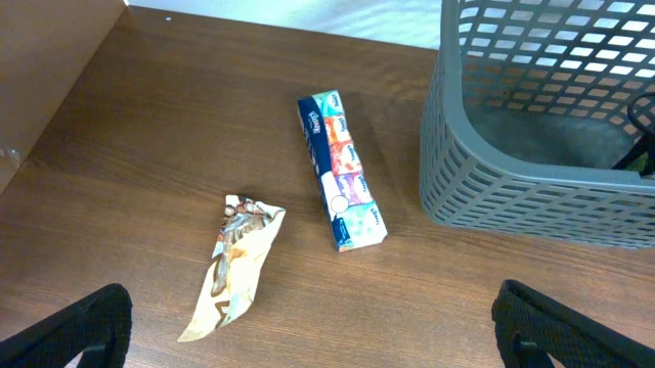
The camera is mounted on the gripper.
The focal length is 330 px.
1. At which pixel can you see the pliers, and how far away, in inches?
pliers not found
2. Find a crumpled snack wrapper. Give the pixel, then the depth in inches.
column 235, row 267, 17.4 in
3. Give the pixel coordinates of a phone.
no phone visible
